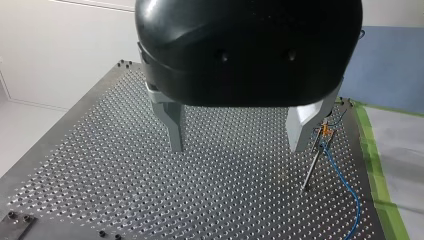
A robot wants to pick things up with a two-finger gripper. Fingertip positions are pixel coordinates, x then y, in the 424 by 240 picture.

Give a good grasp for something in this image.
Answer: [[310, 139], [328, 146]]

